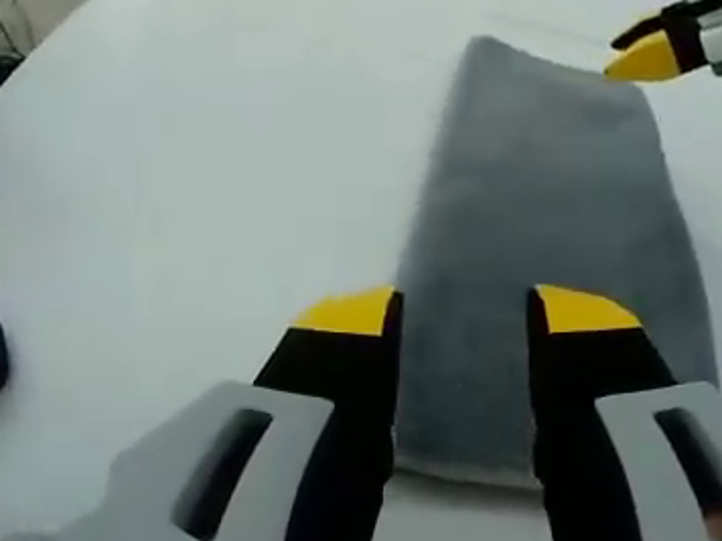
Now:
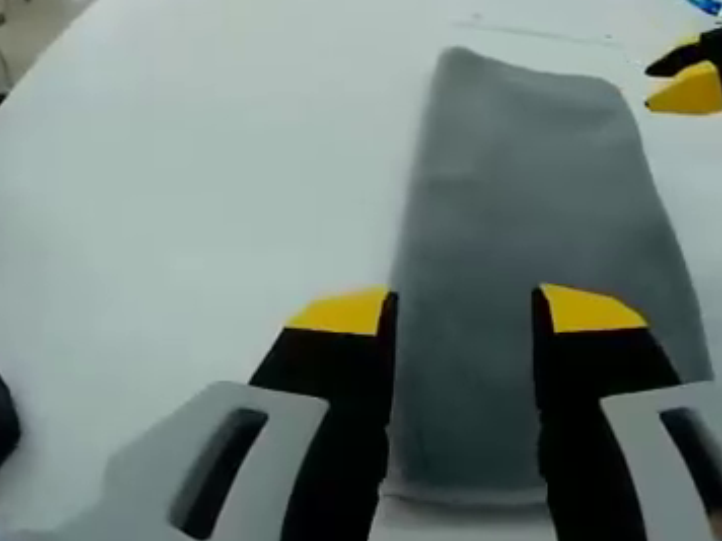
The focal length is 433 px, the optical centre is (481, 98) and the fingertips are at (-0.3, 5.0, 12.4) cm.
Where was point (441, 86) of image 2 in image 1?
[467, 74]
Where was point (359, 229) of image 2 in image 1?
[376, 210]
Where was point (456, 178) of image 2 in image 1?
[476, 163]
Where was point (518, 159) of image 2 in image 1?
[539, 149]
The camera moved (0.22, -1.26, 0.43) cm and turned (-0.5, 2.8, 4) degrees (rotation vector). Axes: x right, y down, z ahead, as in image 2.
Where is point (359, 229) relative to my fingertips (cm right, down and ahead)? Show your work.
Match in image 1: (376, 210)
Lens distortion: too large to triangulate
Estimated depth: about 24.2 cm
Right of the camera: about -7.2 cm
Down from the camera: about 7.8 cm
Offset = (right, down, depth) - fingertips = (-7.2, 7.8, 24.2) - (-0.3, 5.0, 12.4) = (-6.9, 2.8, 11.8) cm
Between the fingers? no
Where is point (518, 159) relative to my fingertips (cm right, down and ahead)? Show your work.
Match in image 1: (539, 149)
Lens distortion: small
With the camera's turn undone = (539, 149) rotated by (0.5, -2.8, -4) degrees = (521, 141)
Parallax in y = 141 - 159 = -18 px
Pixels from centre = 141 - 98 = 43 px
Depth = (focal length * move down - pixels from centre * move ahead) / parallax = (433 * (-1.26) - 43 * 0.43) / (-18) = (-545.58 - 18.49) / (-18) = -564.07 / (-18) = 31.3 cm
Right of the camera = (x - centre x) * depth / focal length = (518 - 481) * 31.3 / 433 = 2.7 cm
Down from the camera = (y - centre y) * depth / focal length = (159 - 98) * 31.3 / 433 = 4.4 cm
Offset = (right, down, depth) - fingertips = (2.7, 4.4, 31.3) - (-0.3, 5.0, 12.4) = (3.0, -0.6, 18.9) cm
Between the fingers? no
